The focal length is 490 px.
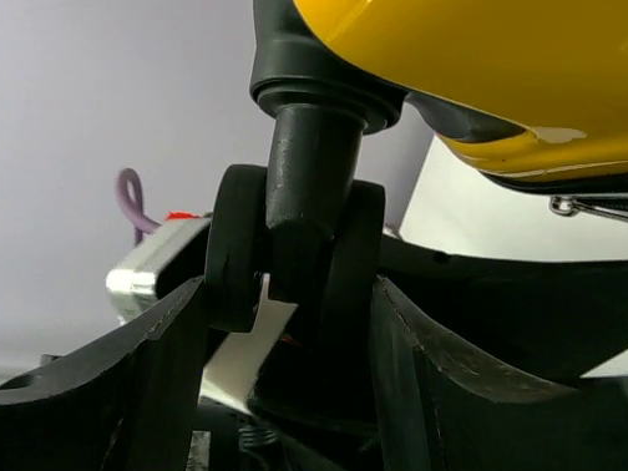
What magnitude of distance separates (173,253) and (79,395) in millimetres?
100

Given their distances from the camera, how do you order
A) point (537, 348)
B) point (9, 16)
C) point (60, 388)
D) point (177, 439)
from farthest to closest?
point (9, 16), point (537, 348), point (177, 439), point (60, 388)

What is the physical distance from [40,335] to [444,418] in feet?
2.376

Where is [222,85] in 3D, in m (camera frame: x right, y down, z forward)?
(-0.099, -0.163, 0.528)

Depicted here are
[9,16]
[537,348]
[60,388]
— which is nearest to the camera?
[60,388]

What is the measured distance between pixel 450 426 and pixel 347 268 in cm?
7.4

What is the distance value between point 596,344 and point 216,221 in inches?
5.07

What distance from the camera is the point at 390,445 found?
115mm

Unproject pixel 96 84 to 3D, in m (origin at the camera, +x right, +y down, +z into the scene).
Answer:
(-0.230, -0.160, 0.509)

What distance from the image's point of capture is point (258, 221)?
141 mm

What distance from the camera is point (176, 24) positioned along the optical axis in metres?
0.491

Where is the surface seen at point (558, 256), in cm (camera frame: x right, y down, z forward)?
(17.4, 1.4, 35.1)

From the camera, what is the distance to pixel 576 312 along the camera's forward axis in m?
0.161

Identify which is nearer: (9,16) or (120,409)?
(120,409)

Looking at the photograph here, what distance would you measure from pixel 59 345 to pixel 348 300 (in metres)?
0.648

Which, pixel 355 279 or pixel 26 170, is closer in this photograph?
pixel 355 279

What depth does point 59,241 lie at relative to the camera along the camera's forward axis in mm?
597

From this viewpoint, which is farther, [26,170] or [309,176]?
[26,170]

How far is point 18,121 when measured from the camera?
517mm

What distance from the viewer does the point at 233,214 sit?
0.141 meters

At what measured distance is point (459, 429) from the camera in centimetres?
6.4

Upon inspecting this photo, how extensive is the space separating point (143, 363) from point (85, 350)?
0.011 m

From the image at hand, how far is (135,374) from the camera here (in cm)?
8.7
